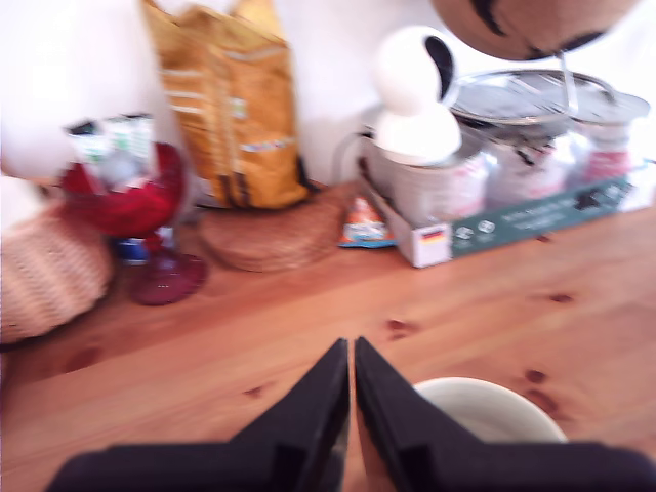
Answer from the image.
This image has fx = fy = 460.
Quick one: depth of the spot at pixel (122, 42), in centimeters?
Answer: approximately 51.3 centimeters
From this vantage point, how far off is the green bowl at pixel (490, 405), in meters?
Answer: approximately 0.313 meters
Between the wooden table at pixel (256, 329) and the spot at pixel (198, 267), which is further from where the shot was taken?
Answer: the spot at pixel (198, 267)
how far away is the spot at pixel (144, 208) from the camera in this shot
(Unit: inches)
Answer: approximately 17.7 inches
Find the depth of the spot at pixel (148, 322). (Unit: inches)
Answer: approximately 19.4 inches
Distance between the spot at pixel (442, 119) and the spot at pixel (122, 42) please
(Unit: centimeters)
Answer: approximately 35.8 centimeters
